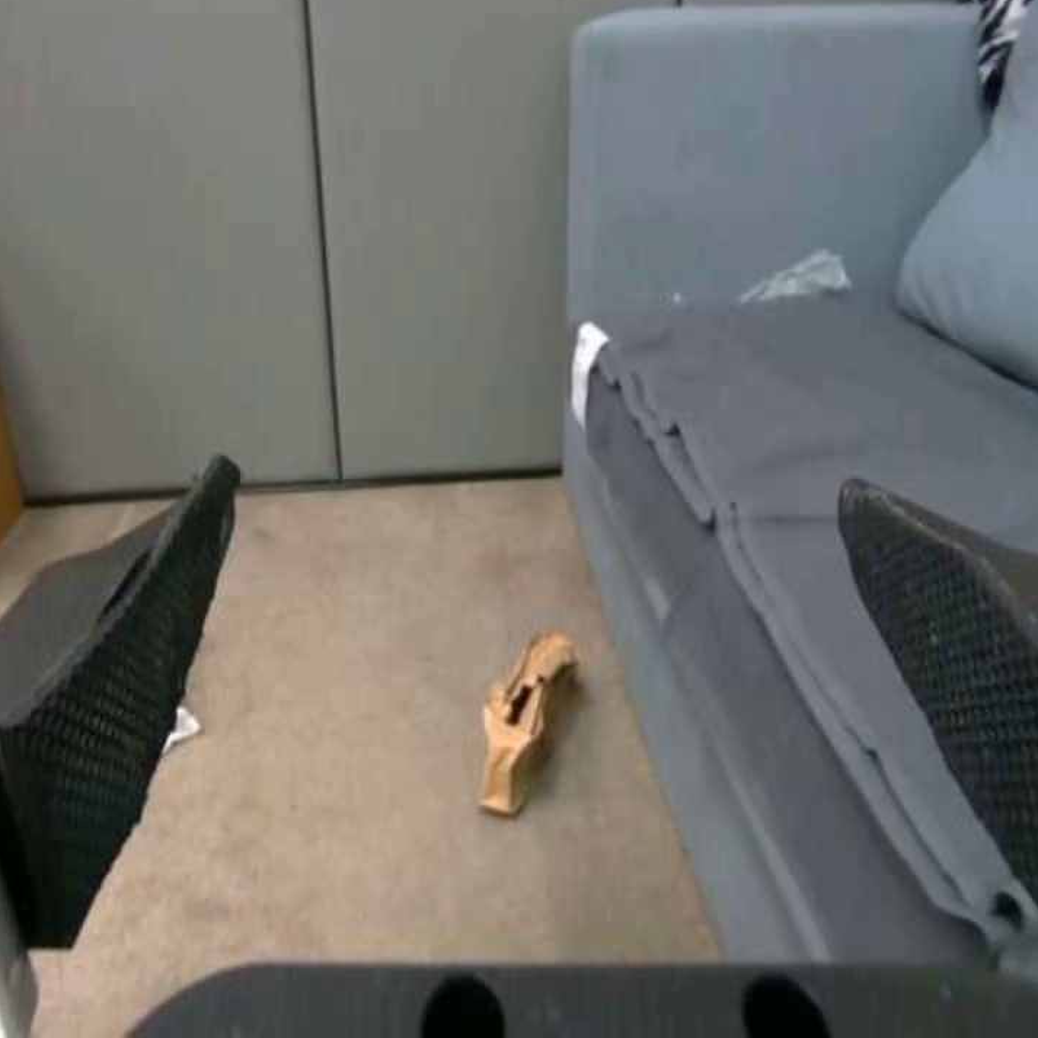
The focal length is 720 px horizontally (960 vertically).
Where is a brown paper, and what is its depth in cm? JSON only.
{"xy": [520, 705], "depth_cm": 73.1}
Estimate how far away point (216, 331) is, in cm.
114.2
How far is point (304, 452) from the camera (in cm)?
122.0
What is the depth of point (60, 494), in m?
1.22
